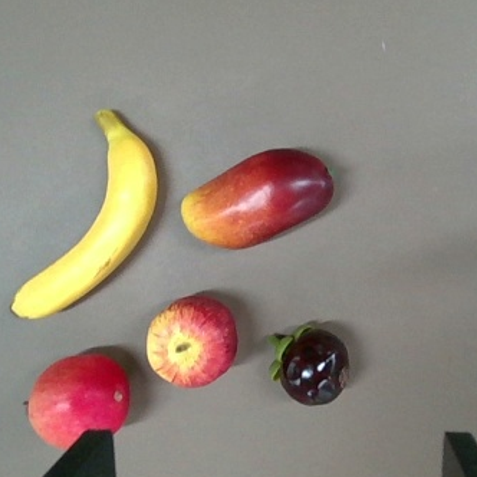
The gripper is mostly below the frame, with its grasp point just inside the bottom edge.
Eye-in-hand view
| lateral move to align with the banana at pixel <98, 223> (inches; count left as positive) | 6.5 |
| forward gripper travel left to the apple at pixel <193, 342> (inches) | 10.3 |
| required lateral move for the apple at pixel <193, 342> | left |
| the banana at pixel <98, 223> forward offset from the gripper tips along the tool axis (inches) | 11.6 |
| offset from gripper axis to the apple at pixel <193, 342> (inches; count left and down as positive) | (3.3, 1.3) |
